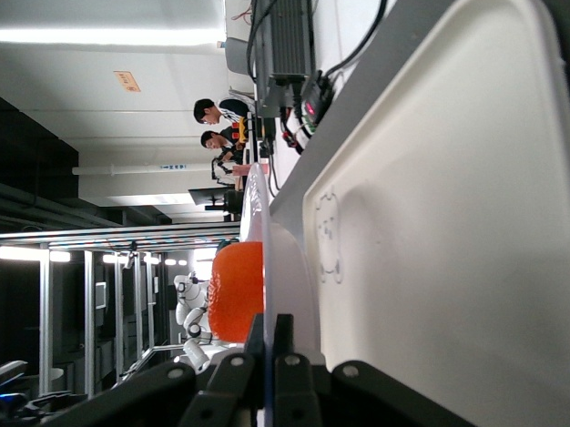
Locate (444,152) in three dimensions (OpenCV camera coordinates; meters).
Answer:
(0.077, -0.030, 0.169)

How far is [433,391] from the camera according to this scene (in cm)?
18.6

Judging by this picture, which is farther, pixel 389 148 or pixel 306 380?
pixel 389 148

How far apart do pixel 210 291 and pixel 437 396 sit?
0.134 meters

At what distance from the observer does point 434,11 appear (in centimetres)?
18.0

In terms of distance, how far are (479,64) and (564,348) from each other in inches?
4.32

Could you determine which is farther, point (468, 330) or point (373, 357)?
point (373, 357)

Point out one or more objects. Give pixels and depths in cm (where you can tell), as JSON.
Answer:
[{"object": "orange", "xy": [238, 289], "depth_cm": 18.6}, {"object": "plate", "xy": [262, 214]}]

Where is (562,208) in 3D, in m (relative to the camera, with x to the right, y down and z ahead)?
(0.087, -0.001, 0.109)

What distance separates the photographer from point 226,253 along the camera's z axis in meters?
0.202

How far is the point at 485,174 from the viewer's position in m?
0.142

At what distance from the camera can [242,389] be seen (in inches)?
4.12

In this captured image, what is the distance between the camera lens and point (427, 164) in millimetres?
185

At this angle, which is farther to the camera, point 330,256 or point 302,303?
point 330,256

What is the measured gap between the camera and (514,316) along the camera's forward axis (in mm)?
130

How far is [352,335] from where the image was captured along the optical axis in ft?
1.039

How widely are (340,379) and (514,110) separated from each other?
112 mm

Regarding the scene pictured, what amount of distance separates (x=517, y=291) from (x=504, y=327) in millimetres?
17
